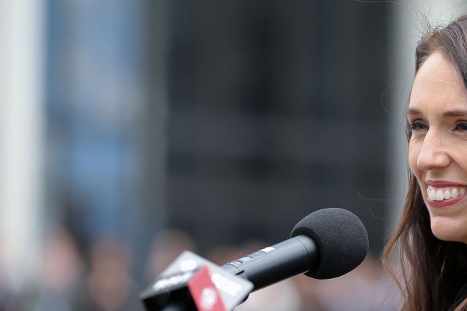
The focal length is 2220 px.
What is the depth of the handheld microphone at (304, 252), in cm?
485.2
